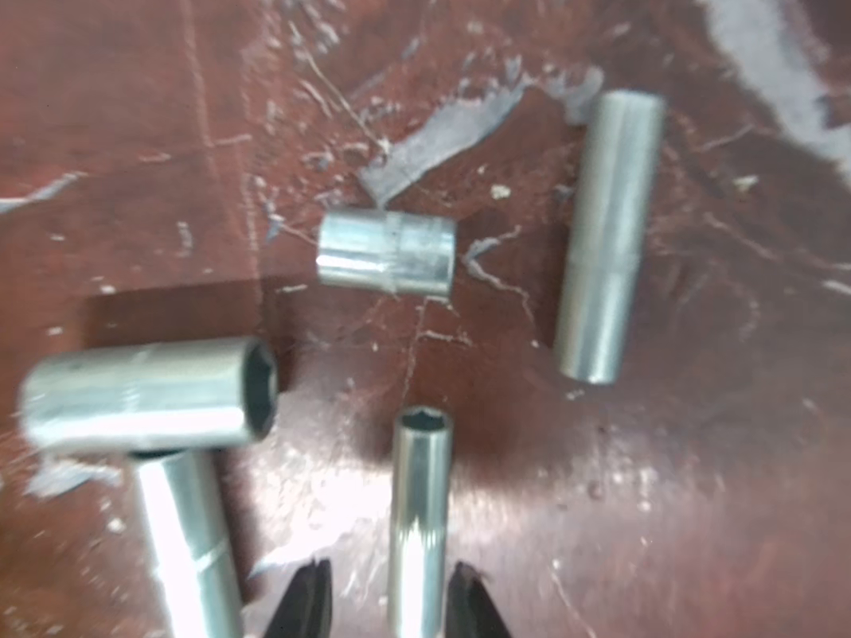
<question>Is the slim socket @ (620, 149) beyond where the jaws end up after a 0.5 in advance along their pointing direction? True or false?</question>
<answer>True</answer>
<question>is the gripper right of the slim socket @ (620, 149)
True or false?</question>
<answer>False</answer>
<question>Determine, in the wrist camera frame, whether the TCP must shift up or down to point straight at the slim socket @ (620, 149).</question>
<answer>Up</answer>
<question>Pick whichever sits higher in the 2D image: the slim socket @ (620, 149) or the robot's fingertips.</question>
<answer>The slim socket @ (620, 149)</answer>
